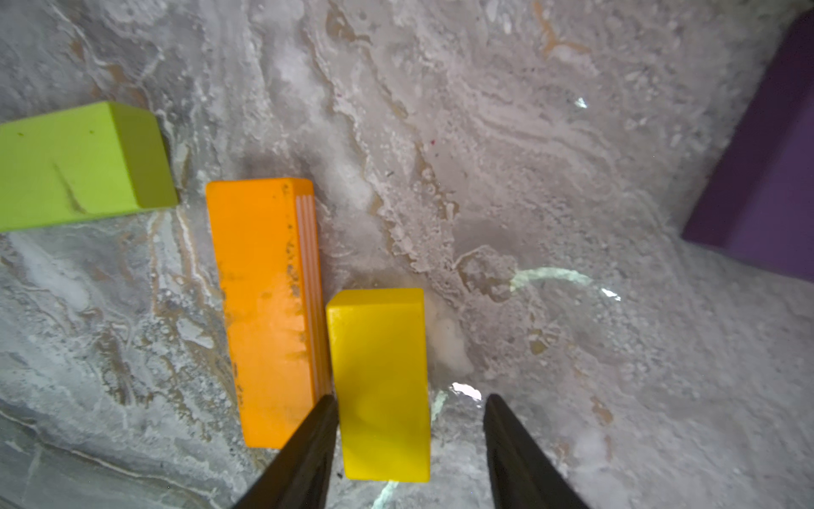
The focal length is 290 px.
Do you know how wide the short yellow block near <378, 374> is?
Answer:
3.0 cm
How much does the short yellow block near <378, 374> measure along its longest side?
Answer:
6.3 cm
Tell me the distance from the viewpoint to the long orange block near <263, 308>.
Answer:
9.1 cm
